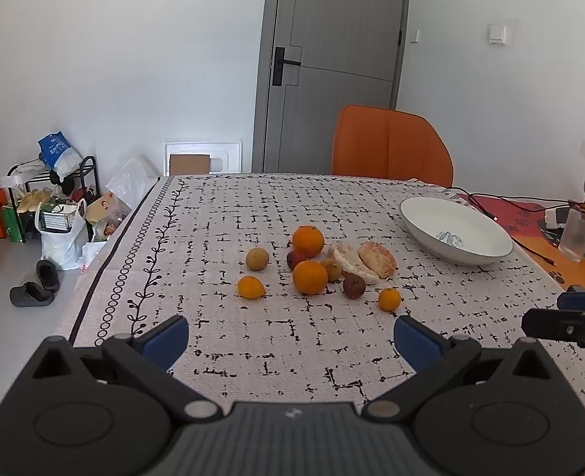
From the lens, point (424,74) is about 1.463 meters away.
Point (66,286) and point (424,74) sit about 2.234 meters from each other.
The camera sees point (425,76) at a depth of 1.455 meters.
